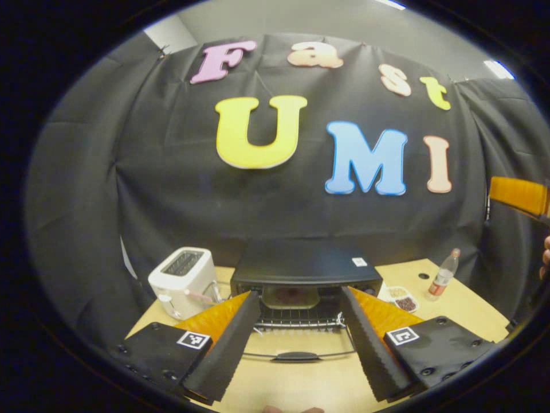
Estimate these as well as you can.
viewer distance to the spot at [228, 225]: 0.670 m.
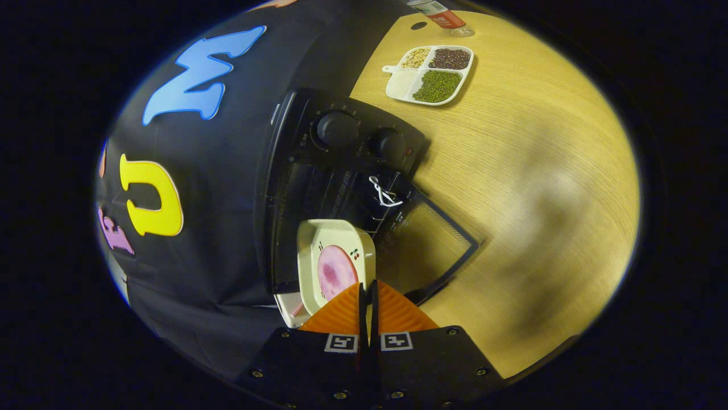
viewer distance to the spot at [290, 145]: 0.138 m.
